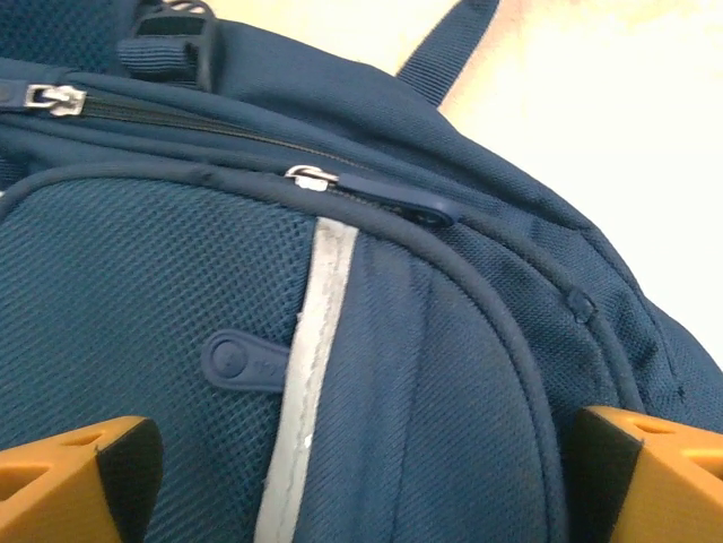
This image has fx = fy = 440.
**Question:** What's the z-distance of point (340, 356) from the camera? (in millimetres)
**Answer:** 88 millimetres

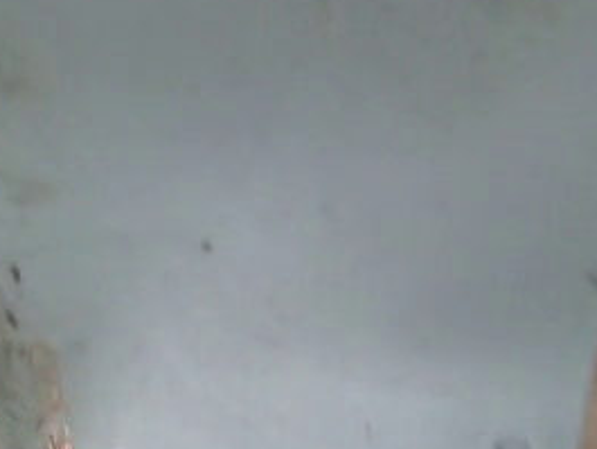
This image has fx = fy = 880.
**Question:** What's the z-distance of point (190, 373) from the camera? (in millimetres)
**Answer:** 115 millimetres

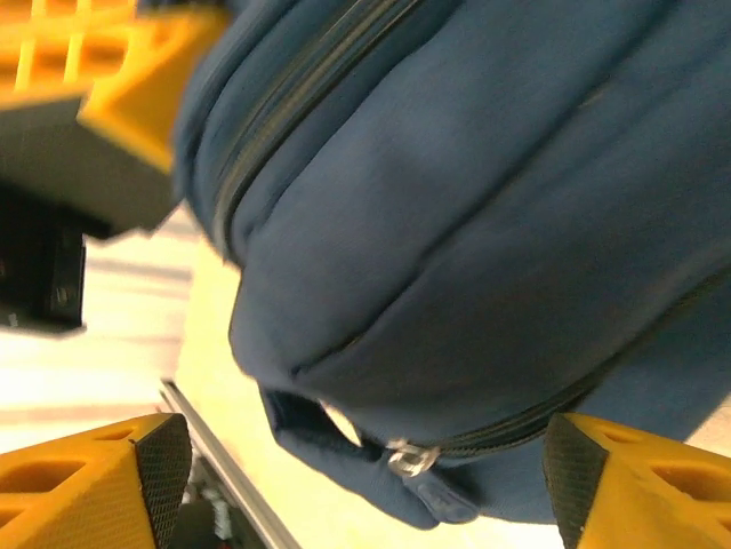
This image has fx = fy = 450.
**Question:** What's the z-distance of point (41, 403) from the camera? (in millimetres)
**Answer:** 620 millimetres

